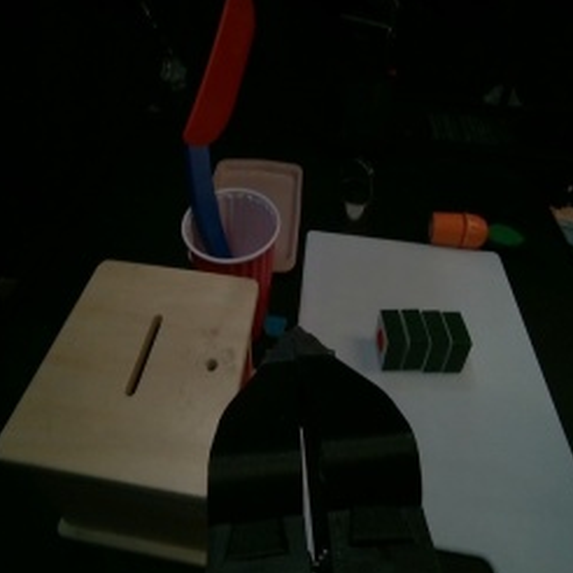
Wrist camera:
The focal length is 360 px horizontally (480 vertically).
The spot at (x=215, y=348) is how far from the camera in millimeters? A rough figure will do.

280

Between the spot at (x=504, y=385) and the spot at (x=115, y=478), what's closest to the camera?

spot at (x=115, y=478)

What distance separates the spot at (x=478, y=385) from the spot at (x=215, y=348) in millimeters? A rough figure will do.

291

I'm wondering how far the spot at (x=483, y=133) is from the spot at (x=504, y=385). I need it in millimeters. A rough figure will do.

458

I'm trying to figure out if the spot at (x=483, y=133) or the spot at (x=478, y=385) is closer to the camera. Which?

spot at (x=478, y=385)

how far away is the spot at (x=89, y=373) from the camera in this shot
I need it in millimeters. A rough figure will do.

263

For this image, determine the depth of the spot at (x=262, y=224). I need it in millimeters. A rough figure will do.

398

